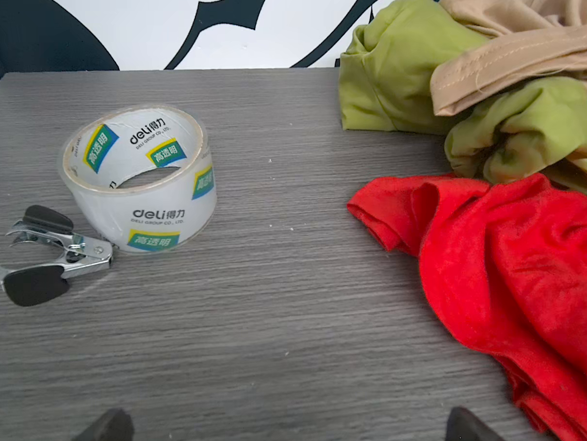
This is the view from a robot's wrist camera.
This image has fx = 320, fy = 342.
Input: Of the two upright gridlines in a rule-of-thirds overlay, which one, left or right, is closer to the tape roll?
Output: left
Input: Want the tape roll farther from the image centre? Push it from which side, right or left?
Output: right
